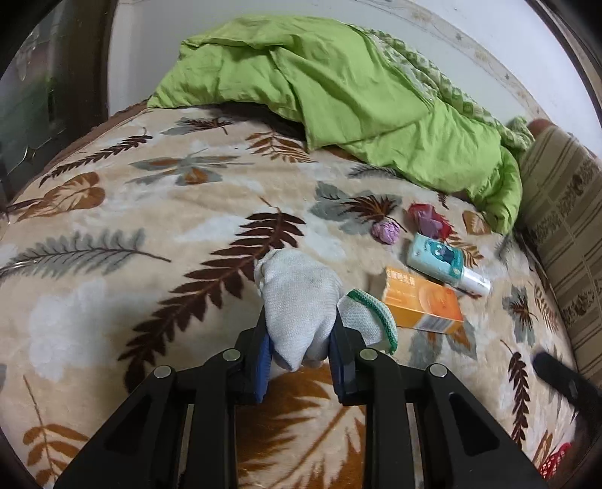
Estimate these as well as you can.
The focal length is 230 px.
Estimate how far from the lens the red-and-purple wrapper at (429, 222) is.
1) 171 millimeters
2) 293 millimeters
Answer:
2
Estimate how far from the lens the bunched green duvet at (339, 102) is.
1) 208 millimeters
2) 1227 millimeters
3) 375 millimeters
4) 679 millimeters
Answer:
3
Estimate how far from the lens the teal-and-white tube at (446, 267) is.
1) 510 millimeters
2) 51 millimeters
3) 237 millimeters
4) 110 millimeters
Answer:
3
Estimate how far from the lens the small crumpled purple wrapper at (385, 232) is.
1) 269 millimeters
2) 139 millimeters
Answer:
1
Estimate how far from the lens the orange carton at (423, 307) is.
1) 110 millimeters
2) 191 millimeters
Answer:
2
Estimate how far from the lens point (312, 196) is.
1) 469 millimeters
2) 299 millimeters
3) 191 millimeters
4) 736 millimeters
Answer:
2
Which object, point (281, 395) or the grey-white knitted glove at (297, 301), has more distance to the camera?
1) point (281, 395)
2) the grey-white knitted glove at (297, 301)
Answer:
1
Of the two, point (359, 426) and point (474, 265), which is closest to the camera?
1) point (474, 265)
2) point (359, 426)
Answer:
2
